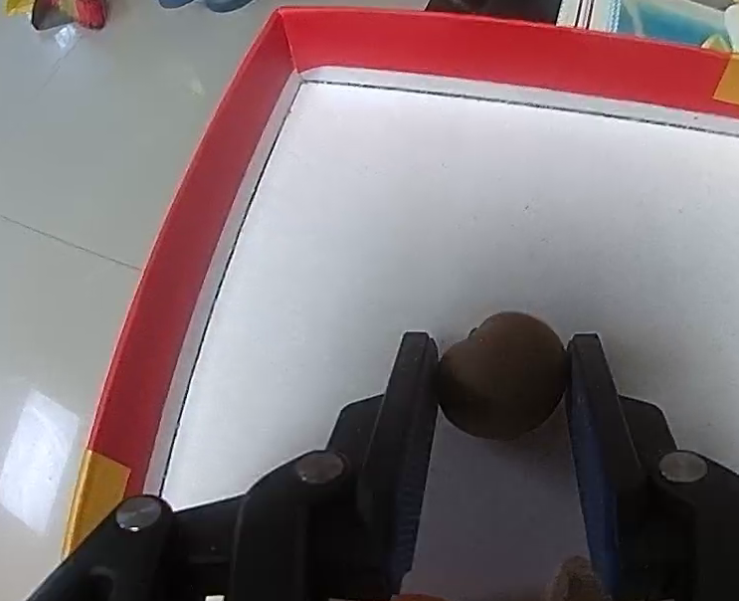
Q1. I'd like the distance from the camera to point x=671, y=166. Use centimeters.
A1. 14.5 cm

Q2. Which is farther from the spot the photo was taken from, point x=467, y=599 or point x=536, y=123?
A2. point x=536, y=123

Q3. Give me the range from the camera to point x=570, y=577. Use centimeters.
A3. 9.7 cm

